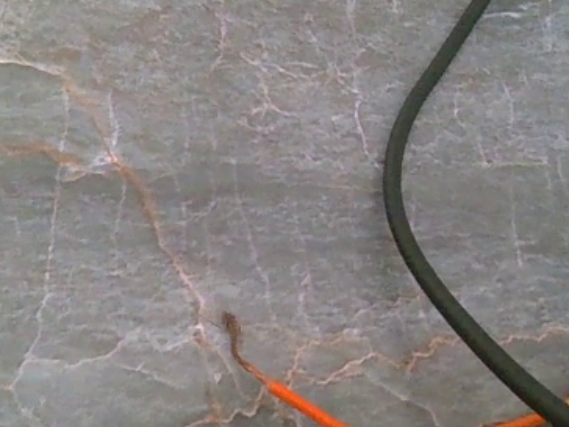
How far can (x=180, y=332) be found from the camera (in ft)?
0.34

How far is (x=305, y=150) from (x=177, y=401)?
0.166 feet

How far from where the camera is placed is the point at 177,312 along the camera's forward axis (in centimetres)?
10.4

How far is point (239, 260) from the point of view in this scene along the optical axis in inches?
4.24

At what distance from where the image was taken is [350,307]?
106 mm

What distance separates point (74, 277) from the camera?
0.10 m

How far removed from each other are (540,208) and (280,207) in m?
0.05

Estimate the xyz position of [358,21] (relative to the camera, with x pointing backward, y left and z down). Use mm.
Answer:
(-127, -15, -39)

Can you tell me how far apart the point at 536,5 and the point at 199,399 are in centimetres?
10.5

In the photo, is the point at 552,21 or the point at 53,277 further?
the point at 552,21

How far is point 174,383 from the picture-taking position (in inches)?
3.91

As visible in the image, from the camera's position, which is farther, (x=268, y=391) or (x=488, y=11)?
(x=488, y=11)

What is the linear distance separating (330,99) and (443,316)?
4.6 cm

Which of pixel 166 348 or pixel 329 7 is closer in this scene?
pixel 166 348

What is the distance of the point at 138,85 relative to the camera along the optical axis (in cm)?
11.9

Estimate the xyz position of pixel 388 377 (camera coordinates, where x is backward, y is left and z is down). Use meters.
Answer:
(-0.102, -0.017, 0.028)

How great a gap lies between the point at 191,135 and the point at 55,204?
0.090ft

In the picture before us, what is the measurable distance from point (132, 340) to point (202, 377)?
0.044 ft

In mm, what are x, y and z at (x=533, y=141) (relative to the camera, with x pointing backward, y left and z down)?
(-120, -48, -14)

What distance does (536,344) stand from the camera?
106 mm

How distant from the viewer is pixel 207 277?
10.6 centimetres
